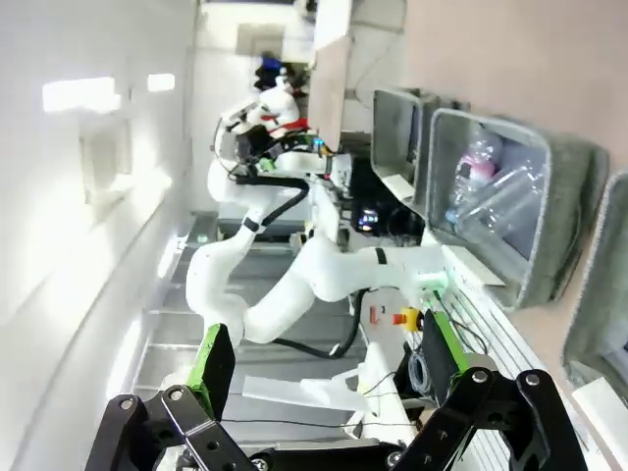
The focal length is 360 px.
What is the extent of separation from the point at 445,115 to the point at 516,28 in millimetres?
178

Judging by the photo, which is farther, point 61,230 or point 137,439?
point 61,230

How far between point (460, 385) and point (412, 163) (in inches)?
28.38

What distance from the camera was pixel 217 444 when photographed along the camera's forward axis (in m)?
0.077

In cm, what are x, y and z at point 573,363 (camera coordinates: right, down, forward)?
(25.9, 11.4, 26.7)

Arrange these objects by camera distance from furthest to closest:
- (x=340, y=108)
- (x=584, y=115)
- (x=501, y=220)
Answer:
(x=340, y=108) > (x=501, y=220) > (x=584, y=115)

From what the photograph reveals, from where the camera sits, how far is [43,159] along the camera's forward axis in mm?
1747

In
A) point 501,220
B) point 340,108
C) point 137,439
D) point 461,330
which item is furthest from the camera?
point 340,108

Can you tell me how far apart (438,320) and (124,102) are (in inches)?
129.65

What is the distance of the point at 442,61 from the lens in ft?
1.995

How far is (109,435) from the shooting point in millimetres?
76

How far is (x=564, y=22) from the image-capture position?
0.931 feet

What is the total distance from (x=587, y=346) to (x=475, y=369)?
0.296 m

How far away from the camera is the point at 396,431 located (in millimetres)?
941

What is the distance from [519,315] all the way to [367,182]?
127.2cm

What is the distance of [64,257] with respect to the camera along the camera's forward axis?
1.997m

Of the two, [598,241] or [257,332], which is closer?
[598,241]

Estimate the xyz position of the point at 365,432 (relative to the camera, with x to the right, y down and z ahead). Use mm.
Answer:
(202, 647, 1121)

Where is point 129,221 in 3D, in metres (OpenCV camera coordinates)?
(-1.573, -0.219, 2.891)

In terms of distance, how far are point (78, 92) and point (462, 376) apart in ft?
9.209

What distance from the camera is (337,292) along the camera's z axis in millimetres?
796

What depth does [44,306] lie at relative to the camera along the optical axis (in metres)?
1.780

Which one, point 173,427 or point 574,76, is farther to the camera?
point 574,76
